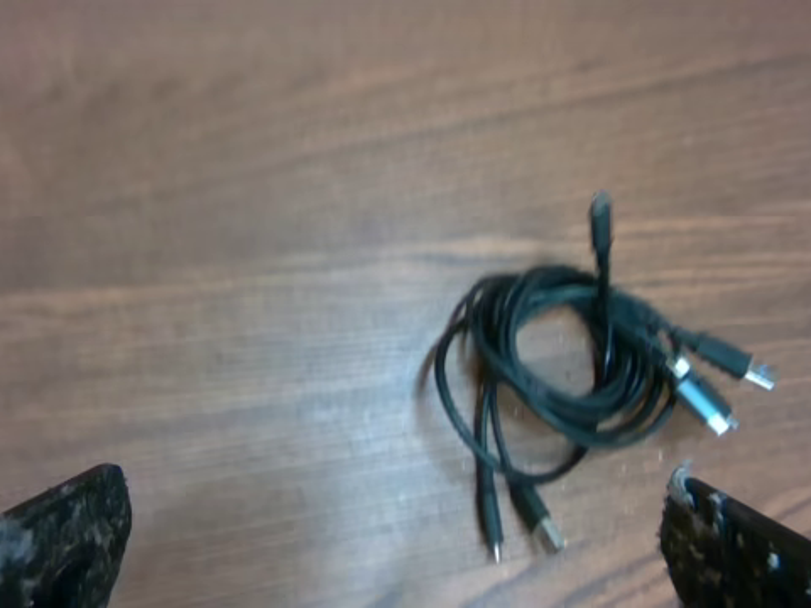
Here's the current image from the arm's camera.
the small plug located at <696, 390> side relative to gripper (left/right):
right
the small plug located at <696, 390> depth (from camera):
26.6 centimetres
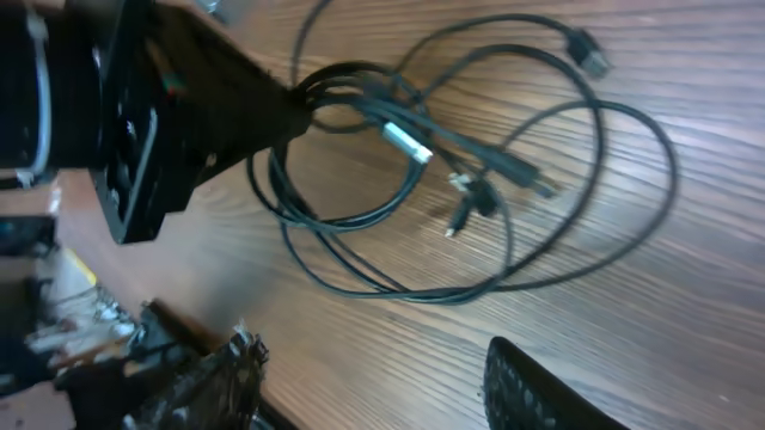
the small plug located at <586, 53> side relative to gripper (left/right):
right
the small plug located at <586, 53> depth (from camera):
24.4 centimetres
